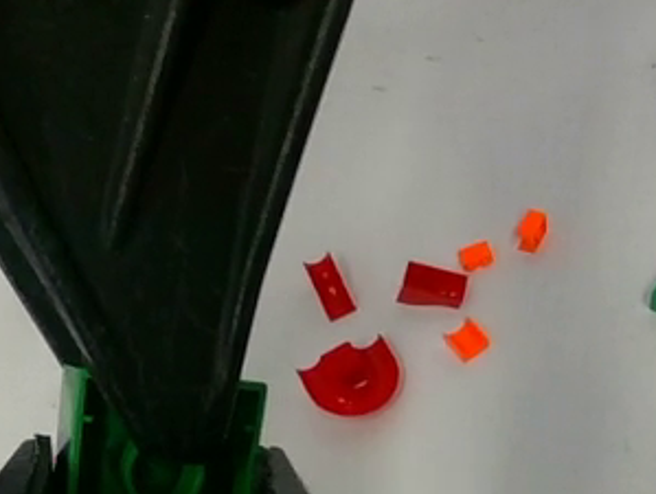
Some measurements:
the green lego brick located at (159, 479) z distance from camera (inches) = 5.3
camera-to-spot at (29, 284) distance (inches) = 5.9
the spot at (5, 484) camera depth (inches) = 4.5
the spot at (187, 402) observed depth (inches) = 5.0
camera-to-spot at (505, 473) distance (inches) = 16.1
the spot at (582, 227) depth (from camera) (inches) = 18.5
